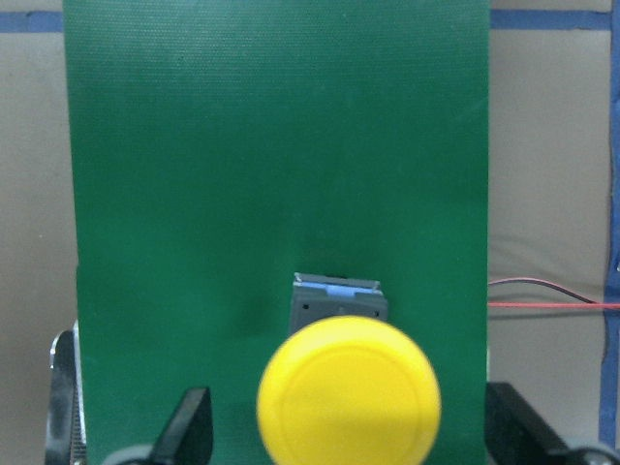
Please find the distance between the yellow button seen at (350, 389) and the gripper's fingertips.
(A) 3.0 cm
(B) 6.1 cm
A
